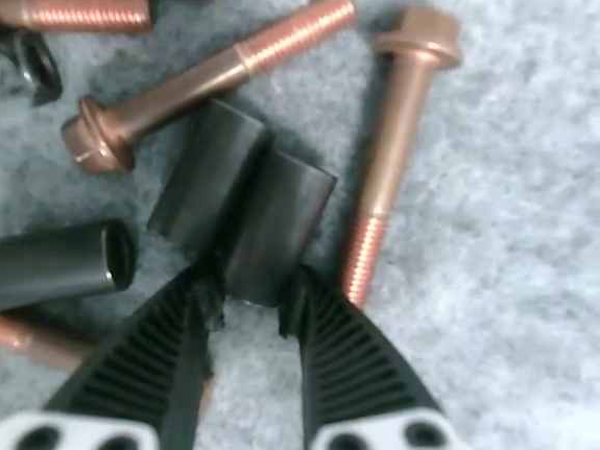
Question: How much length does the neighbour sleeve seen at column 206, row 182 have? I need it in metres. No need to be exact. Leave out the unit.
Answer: 0.04

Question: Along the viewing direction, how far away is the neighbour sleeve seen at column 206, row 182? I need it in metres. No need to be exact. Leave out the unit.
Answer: 0.11

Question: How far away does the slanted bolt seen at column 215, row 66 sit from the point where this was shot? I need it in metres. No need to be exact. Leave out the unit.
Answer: 0.12

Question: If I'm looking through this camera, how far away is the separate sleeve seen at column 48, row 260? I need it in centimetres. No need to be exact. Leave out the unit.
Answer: 11

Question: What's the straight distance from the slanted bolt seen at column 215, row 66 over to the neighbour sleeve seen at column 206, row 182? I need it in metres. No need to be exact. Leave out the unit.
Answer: 0.03

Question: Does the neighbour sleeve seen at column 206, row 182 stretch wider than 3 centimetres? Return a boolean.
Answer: False

